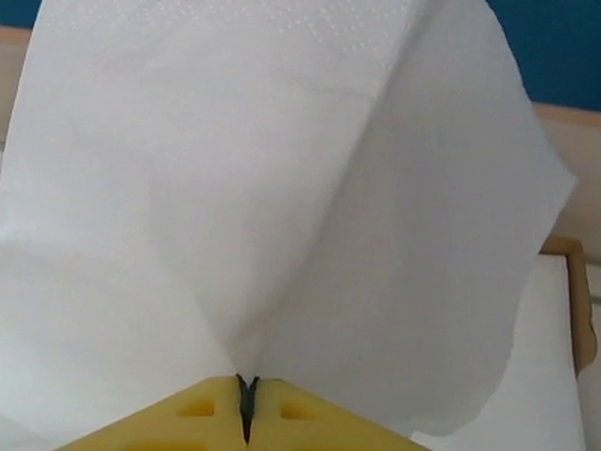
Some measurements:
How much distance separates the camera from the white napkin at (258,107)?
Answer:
The white napkin at (258,107) lies at roughly 10.6 centimetres from the camera.
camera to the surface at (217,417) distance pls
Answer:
Along the camera's viewing axis, the surface at (217,417) is 7.7 centimetres out.
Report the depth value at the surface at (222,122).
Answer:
The surface at (222,122) has a depth from the camera of 10.8 centimetres.
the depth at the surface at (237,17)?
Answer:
The surface at (237,17) has a depth from the camera of 11.0 centimetres.
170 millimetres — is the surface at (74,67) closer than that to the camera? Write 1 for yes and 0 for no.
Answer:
1
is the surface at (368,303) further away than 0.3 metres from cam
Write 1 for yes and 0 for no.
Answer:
0
